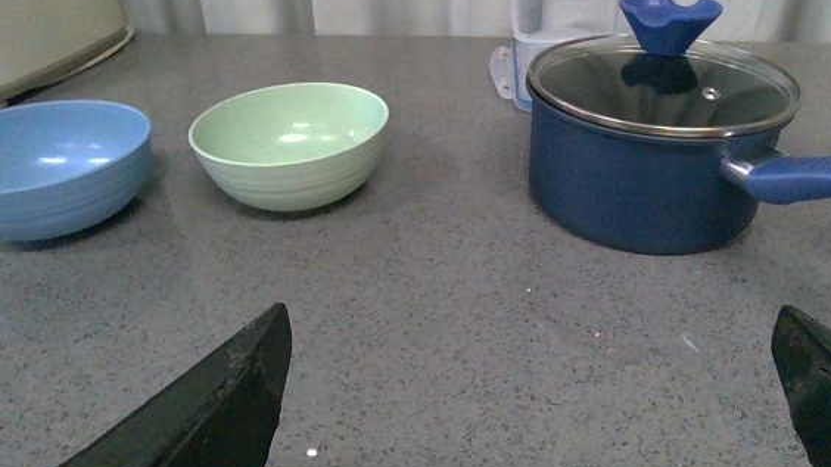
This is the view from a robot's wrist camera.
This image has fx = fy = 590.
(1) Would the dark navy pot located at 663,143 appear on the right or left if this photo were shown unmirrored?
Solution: right
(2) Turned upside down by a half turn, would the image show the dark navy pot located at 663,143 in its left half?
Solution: yes
